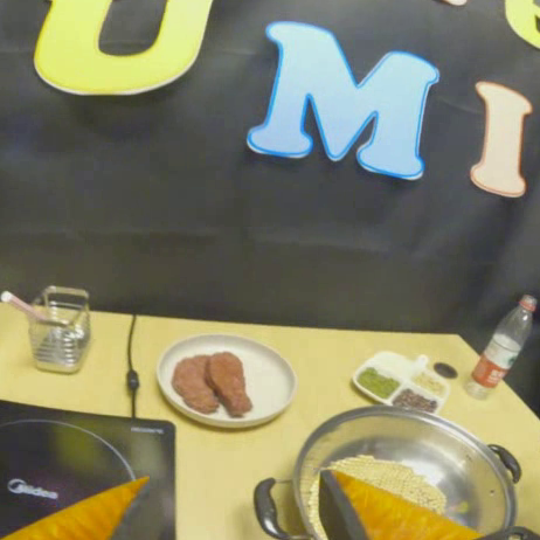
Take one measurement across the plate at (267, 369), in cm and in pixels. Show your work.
Physical size: about 22.0 cm
Opposite edges: (157, 381), (296, 381)
Size in pixels = 296 - 157 = 139 px
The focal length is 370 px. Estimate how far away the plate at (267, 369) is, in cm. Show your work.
Depth = focal length * physical size / size in pixels = 370 * 22.0 / 139 = 58.6 cm
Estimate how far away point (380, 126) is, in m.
0.63
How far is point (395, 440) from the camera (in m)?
0.44
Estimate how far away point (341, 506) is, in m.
0.12
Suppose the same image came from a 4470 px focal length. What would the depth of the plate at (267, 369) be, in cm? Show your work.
Depth = focal length * physical size / size in pixels = 4470 * 22.0 / 139 = 707.5 cm
